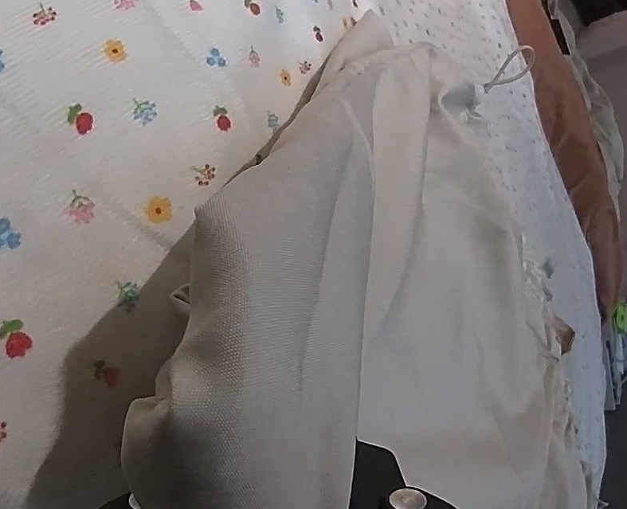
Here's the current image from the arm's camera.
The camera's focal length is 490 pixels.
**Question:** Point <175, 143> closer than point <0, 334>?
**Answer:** No

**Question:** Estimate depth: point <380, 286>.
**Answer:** About 17.1 centimetres

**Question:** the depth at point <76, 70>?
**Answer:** About 10.2 centimetres

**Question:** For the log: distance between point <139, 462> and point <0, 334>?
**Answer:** About 3.9 centimetres

